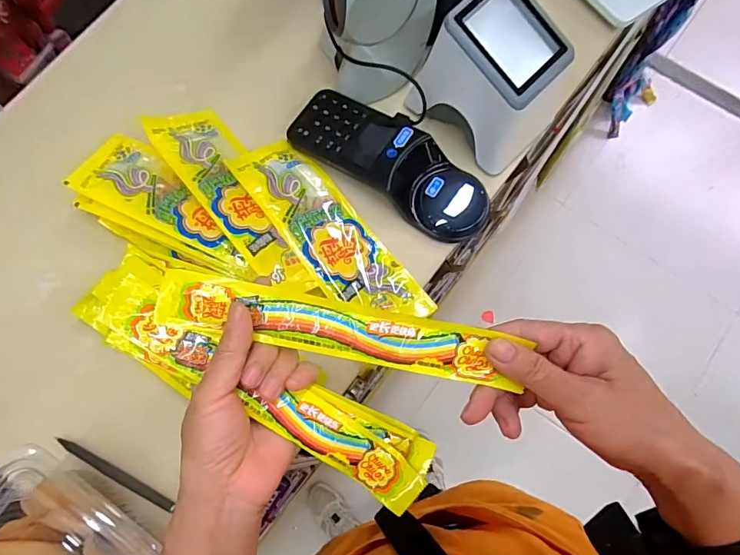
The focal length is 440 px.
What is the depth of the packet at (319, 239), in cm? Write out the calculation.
Endpoints: (264, 146), (406, 315)
Physical size ~ 22.1 cm
Size in pixels = sqrt((406 - 264)**2 + (315 - 146)**2) = 221 px
Distance from the camera = focal length * physical size / size in pixels = 440 * 22.1 / 221 = 44.0 cm
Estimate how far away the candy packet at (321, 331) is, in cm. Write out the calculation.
Endpoints: (165, 277), (530, 346)
Physical size ~ 23.7 cm
Size in pixels = sqrt((530 - 165)**2 + (346 - 277)**2) = 371 px
Distance from the camera = focal length * physical size / size in pixels = 440 * 23.7 / 371 = 28.1 cm
